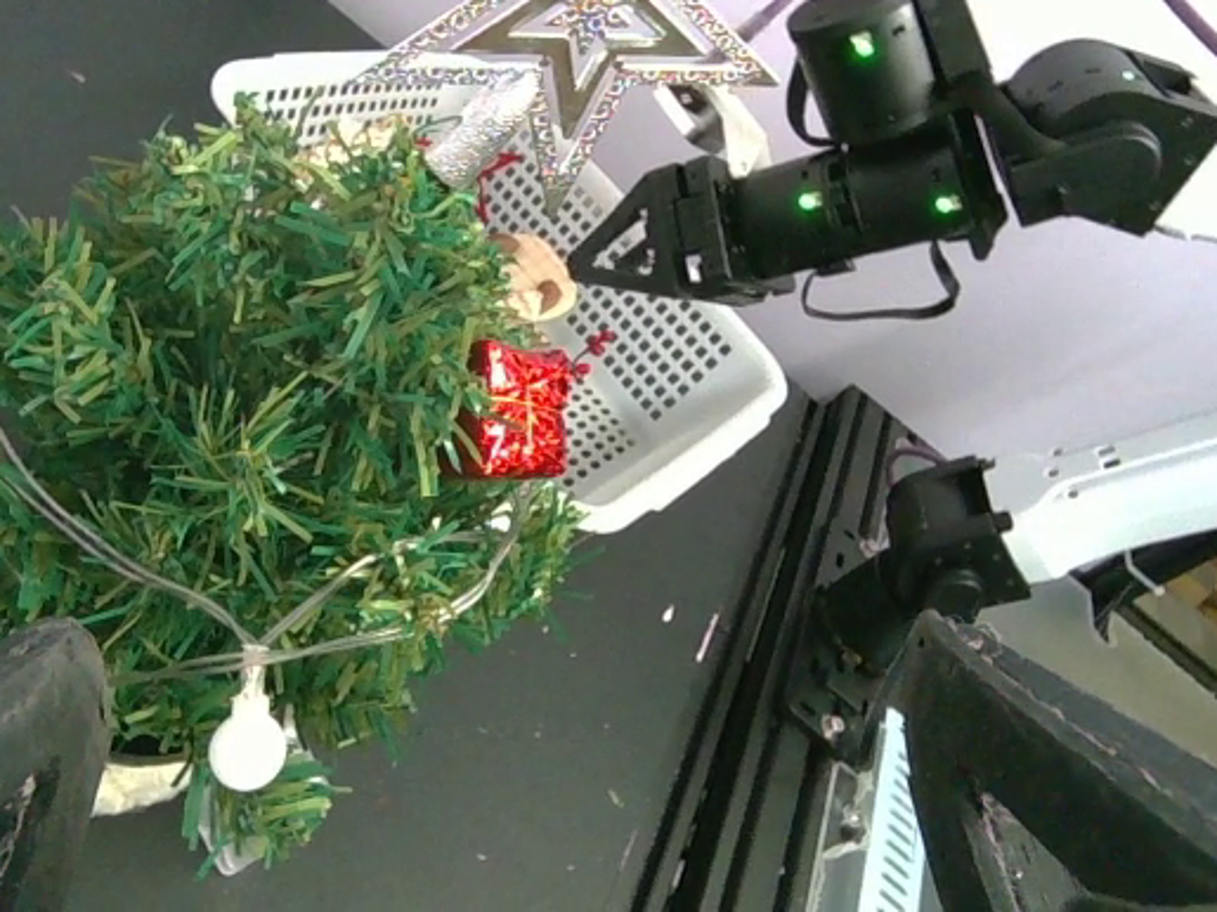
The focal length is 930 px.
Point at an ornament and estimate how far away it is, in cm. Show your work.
Pixel: (518, 440)
Endpoints: (510, 475), (520, 350)
Size in pixels = sqrt((520 - 510)^2 + (475 - 350)^2) = 125 px
Physical size ≈ 3.1 cm
Distance = focal length * physical size / size in pixels = 930 * 3.1 / 125 = 23.1 cm
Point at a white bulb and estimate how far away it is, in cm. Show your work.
Pixel: (246, 752)
Endpoints: (221, 726), (282, 766)
Size in pixels = sqrt((282 - 221)^2 + (766 - 726)^2) = 73 px
Physical size ≈ 1.5 cm
Distance = focal length * physical size / size in pixels = 930 * 1.5 / 73 = 19.1 cm
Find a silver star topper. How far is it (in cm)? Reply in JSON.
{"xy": [591, 3], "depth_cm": 17.5}
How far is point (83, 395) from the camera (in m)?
0.21
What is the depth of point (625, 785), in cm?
48.4
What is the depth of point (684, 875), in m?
0.47
